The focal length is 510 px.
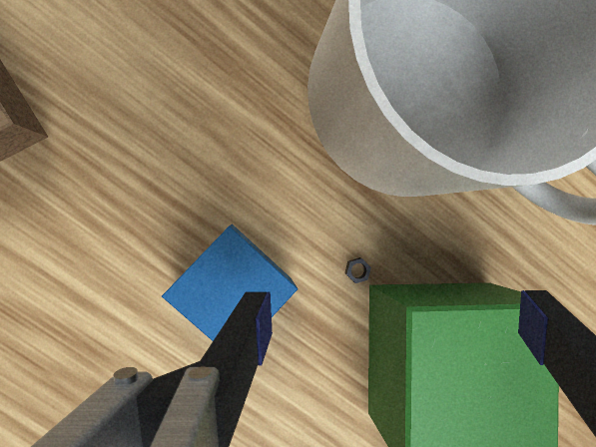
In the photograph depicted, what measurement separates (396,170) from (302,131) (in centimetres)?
6.8

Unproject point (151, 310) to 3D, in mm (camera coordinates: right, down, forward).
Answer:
(-59, 36, 214)

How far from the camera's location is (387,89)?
217mm

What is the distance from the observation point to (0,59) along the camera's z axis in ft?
0.679

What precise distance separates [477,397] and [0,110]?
7.32 inches

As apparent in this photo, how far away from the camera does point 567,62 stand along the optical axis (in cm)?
17.4

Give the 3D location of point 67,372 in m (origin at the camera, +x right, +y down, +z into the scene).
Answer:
(-0.091, 0.059, 0.211)

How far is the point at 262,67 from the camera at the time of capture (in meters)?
0.216

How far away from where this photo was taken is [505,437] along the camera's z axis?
170 millimetres

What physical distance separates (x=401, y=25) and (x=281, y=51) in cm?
5.4

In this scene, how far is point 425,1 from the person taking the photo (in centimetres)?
21.8

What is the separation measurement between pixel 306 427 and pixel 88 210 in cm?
12.8

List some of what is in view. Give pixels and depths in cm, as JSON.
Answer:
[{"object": "mug", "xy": [487, 88], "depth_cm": 22.1}, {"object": "cube", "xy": [227, 281], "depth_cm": 18.3}, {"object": "block", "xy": [457, 375], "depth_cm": 16.8}, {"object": "nut", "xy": [364, 273], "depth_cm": 21.9}]

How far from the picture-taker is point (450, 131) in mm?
220

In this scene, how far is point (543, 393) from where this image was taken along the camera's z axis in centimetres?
17.1
